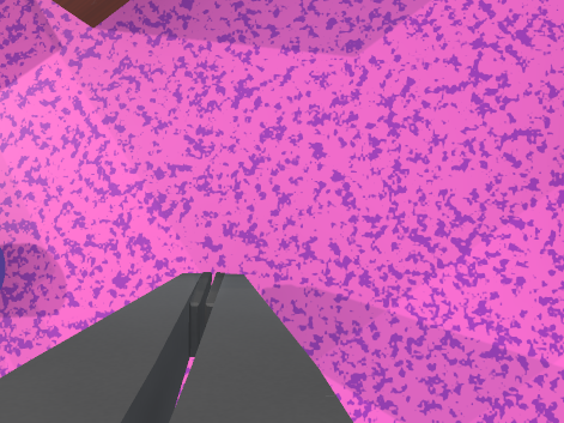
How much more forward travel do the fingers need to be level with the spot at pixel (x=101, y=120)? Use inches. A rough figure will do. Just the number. 1
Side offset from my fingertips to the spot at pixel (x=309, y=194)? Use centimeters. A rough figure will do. 2 to the right
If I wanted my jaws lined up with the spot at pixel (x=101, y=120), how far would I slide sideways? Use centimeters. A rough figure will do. 3 to the left
